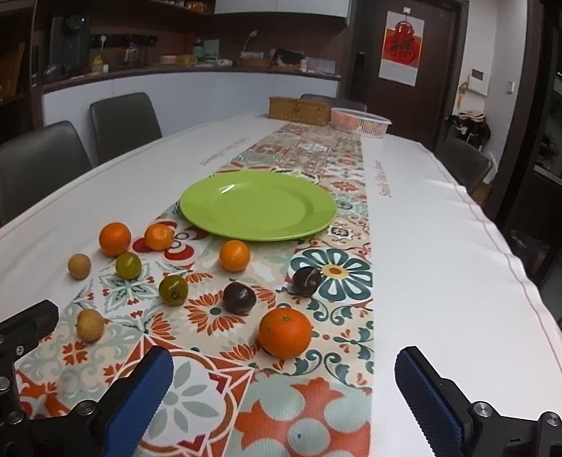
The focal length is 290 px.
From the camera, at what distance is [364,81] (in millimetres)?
2214

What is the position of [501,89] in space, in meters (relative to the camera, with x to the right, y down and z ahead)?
(1.648, -1.139, 1.516)

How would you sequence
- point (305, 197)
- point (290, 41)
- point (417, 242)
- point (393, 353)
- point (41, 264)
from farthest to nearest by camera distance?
point (290, 41) → point (305, 197) → point (417, 242) → point (41, 264) → point (393, 353)

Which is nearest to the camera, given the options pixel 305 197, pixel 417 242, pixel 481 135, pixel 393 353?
pixel 393 353

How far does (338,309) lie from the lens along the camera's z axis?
256mm

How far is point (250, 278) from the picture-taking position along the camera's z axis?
0.938ft

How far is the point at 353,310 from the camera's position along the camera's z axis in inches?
10.15

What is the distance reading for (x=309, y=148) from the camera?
77.4 cm

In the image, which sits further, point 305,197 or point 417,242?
point 305,197

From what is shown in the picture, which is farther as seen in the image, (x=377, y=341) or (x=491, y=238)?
(x=491, y=238)

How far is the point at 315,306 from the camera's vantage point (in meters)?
0.258

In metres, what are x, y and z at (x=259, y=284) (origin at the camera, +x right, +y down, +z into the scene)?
(-0.021, 0.055, 0.278)

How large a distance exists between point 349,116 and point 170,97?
3.360ft

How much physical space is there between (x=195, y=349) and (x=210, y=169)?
1.390 ft

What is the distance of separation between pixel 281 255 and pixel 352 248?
0.094 m

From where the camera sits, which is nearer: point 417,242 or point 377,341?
point 377,341

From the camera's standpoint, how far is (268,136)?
0.855 m

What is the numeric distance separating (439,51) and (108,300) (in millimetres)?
2805

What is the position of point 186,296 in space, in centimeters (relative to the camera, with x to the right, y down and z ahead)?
(-8.5, 6.0, 24.3)

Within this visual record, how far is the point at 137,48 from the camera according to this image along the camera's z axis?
4.624 ft

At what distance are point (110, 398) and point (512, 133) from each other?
2218mm

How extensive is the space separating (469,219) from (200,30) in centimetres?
262.5

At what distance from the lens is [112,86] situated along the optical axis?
102.1 centimetres
